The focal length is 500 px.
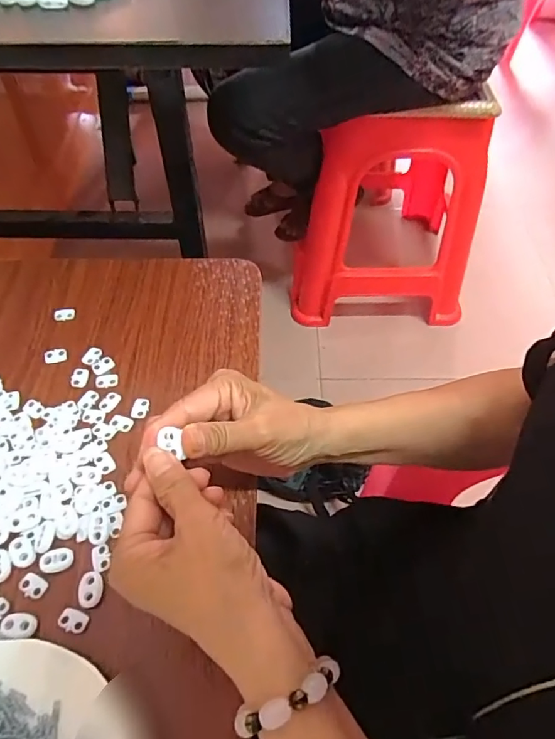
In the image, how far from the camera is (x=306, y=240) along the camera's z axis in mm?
1080

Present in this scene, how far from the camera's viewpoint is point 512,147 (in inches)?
83.54

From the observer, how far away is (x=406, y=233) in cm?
140.0

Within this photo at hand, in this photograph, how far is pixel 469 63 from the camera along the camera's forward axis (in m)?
0.74

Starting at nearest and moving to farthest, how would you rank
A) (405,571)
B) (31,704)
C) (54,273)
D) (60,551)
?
1. (31,704)
2. (60,551)
3. (405,571)
4. (54,273)

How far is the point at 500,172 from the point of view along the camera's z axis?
2.11 m

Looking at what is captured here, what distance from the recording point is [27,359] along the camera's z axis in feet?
1.50

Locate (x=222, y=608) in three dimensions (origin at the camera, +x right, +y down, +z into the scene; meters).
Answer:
(-0.025, 0.109, 0.229)

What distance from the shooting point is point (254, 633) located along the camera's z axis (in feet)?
0.74

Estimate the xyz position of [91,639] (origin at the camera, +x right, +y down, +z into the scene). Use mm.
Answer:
(-120, 174, 323)

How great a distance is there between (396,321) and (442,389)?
80.3 centimetres

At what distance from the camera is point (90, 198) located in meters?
1.41

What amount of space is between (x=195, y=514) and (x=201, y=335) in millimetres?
247

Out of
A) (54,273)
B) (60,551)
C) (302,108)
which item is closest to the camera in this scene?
(60,551)

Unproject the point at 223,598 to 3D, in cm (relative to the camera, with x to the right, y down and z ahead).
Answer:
(-2.5, 10.5, 23.0)

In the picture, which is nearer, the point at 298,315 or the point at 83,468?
the point at 83,468

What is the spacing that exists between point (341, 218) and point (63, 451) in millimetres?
751

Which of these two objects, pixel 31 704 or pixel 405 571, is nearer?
pixel 31 704

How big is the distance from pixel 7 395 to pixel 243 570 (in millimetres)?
297

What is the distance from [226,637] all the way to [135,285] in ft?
1.17

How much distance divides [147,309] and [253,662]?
0.34m

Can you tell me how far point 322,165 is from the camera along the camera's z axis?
914mm

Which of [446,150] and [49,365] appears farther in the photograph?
[446,150]
